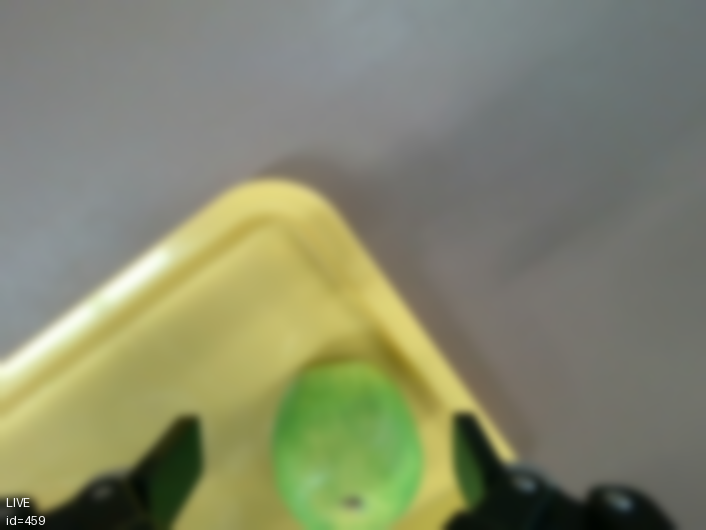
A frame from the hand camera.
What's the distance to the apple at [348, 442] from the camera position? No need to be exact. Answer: 0.19 m.
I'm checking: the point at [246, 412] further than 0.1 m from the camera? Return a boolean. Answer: True
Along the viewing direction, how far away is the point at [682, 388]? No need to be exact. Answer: 0.29 m.
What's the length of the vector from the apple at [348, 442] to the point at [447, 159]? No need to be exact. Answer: 0.15 m.
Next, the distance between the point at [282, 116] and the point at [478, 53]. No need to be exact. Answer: 0.10 m.
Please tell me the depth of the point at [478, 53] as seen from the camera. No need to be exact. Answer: 0.21 m.
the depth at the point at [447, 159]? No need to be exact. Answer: 0.22 m.
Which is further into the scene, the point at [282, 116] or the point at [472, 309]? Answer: The point at [472, 309].
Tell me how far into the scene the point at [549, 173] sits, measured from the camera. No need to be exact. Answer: 0.23 m.
